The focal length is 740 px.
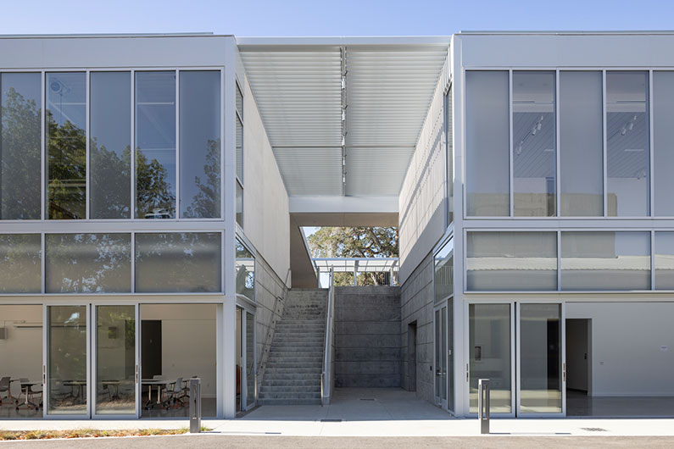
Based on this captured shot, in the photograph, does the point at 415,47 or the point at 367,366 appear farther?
the point at 367,366

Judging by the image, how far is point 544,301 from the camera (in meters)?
13.7

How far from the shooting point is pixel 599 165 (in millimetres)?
13914

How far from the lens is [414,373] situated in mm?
23422

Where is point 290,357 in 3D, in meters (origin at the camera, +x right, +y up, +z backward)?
(-1.27, -3.61, -20.16)

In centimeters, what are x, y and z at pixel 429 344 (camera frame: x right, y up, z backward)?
(222, -288, -1783)

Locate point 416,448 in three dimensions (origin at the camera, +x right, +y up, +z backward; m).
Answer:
(1.07, -3.02, -10.00)

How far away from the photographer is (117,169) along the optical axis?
14.0m

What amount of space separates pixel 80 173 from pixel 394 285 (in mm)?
17170

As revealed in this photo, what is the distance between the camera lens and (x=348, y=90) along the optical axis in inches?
684

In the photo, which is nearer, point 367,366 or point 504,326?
point 504,326

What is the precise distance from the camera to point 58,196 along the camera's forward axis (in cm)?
1405

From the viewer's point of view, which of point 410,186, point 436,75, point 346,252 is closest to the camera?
point 436,75

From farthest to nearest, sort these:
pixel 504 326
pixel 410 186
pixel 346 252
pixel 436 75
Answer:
1. pixel 346 252
2. pixel 410 186
3. pixel 436 75
4. pixel 504 326

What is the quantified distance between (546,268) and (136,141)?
8.04 m

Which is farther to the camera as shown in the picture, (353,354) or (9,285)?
(353,354)

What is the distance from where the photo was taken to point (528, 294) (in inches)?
536

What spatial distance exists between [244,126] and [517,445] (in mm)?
8773

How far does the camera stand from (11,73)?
46.8 ft

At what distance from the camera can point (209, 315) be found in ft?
68.3

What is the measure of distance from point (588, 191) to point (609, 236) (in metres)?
0.93

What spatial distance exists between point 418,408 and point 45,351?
7622 mm

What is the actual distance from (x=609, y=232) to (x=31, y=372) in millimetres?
15403
